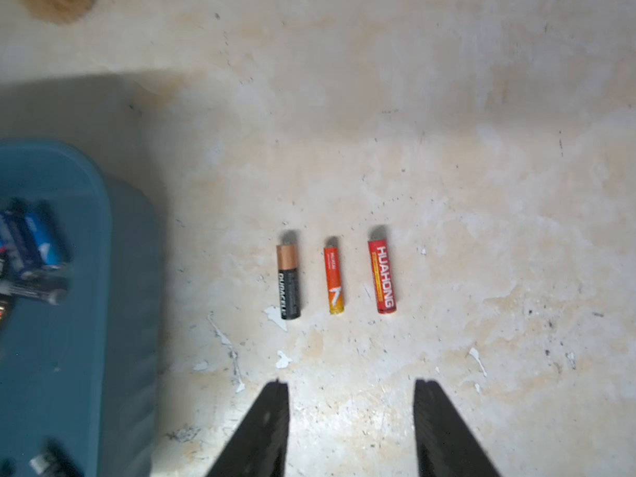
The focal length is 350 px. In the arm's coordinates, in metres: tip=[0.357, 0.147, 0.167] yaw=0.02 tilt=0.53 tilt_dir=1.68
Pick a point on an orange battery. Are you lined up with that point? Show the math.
Orange battery: at (333, 281)
Where the gripper would land: (352, 296)
Error right in the picture ≈ -0.013 m
Error up in the picture ≈ 0.010 m
Picture right, in the arm's axes = (cos(yaw), sin(yaw)) = (cos(0.02), sin(0.02)) = (1.000, 0.020)
Picture up, in the arm's axes = (-sin(yaw), cos(yaw)) = (-0.020, 1.000)
Move = error right × picture right + error up × picture up = -0.013 × (1.000, 0.020) + 0.010 × (-0.020, 1.000) = (-0.013, 0.010) m
Goal = tip + move = (0.357, 0.147) + (-0.013, 0.010) = (0.344, 0.157) m
Distance to move = √((-0.013)² + 0.010²) = 0.016 m
Lined up (within 0.02 m)? 0.016 < 0.02, so yes
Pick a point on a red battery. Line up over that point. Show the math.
Red battery: at (379, 246)
Where the gripper would land: (352, 296)
Error right in the picture ≈ 0.018 m
Error up in the picture ≈ 0.033 m
Picture right, in the arm's axes = (cos(yaw), sin(yaw)) = (cos(0.02), sin(0.02)) = (1.000, 0.020)
Picture up, in the arm's axes = (-sin(yaw), cos(yaw)) = (-0.020, 1.000)
Move = error right × picture right + error up × picture up = 0.018 × (1.000, 0.020) + 0.033 × (-0.020, 1.000) = (0.017, 0.033) m
Goal = tip + move = (0.357, 0.147) + (0.017, 0.033) = (0.374, 0.180) m
Distance to move = √(0.017² + 0.033²) = 0.037 m
Lined up to begin with (within 0.02 m)? 0.037 ≥ 0.02, so no
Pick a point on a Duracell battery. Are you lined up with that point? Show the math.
Duracell battery: at (289, 249)
Where the gripper would land: (352, 296)
Error right in the picture ≈ -0.043 m
Error up in the picture ≈ 0.031 m
Picture right, in the arm's axes = (cos(yaw), sin(yaw)) = (cos(0.02), sin(0.02)) = (1.000, 0.020)
Picture up, in the arm's axes = (-sin(yaw), cos(yaw)) = (-0.020, 1.000)
Move = error right × picture right + error up × picture up = -0.043 × (1.000, 0.020) + 0.031 × (-0.020, 1.000) = (-0.044, 0.030) m
Goal = tip + move = (0.357, 0.147) + (-0.044, 0.030) = (0.313, 0.177) m
Distance to move = √((-0.044)² + 0.030²) = 0.053 m
Lined up (within 0.02 m)? 0.053 ≥ 0.02, so no
